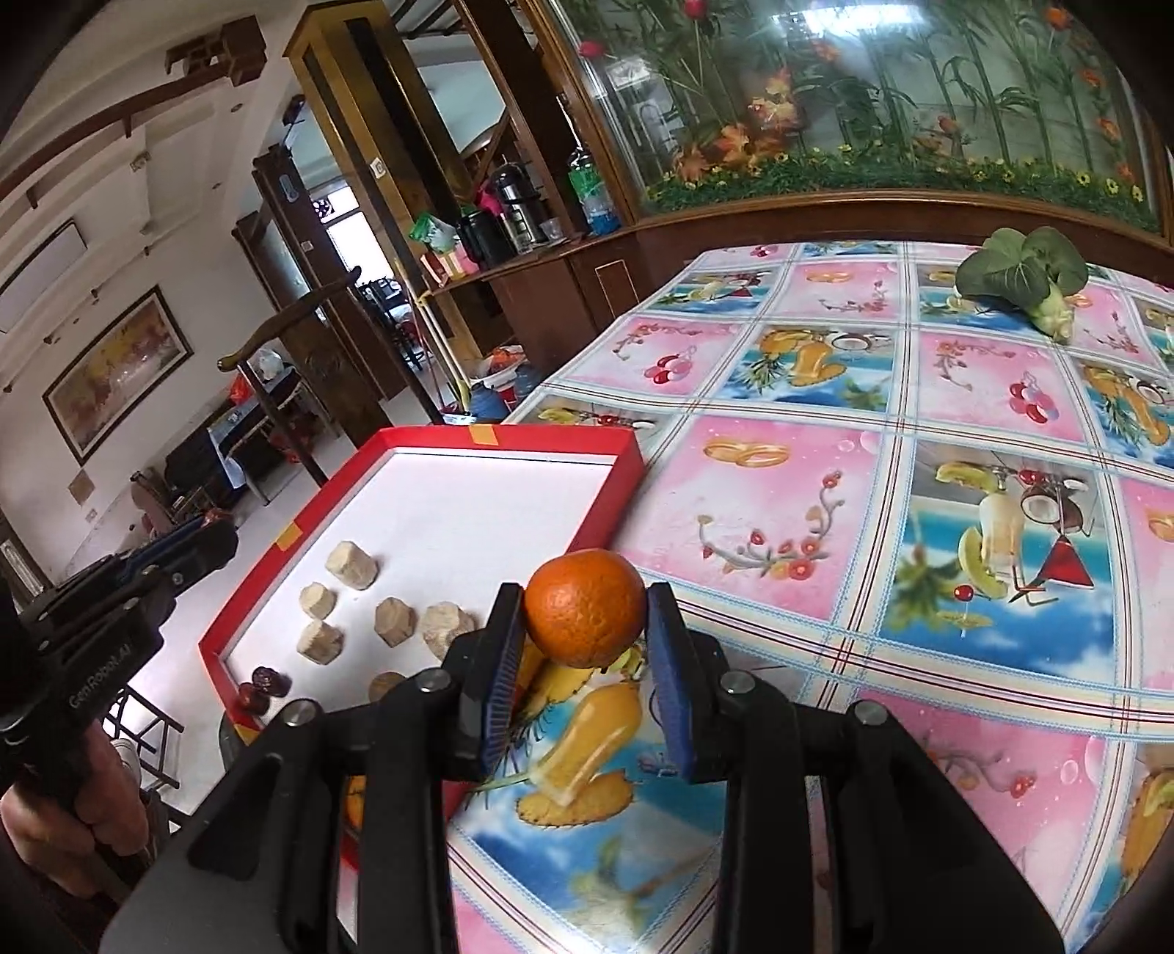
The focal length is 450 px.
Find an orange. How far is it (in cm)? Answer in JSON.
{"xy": [585, 601], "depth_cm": 10.6}
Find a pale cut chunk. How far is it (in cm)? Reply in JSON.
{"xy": [348, 564], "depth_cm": 25.4}
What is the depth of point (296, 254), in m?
2.77
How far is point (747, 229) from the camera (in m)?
1.08
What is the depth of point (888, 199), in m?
0.76
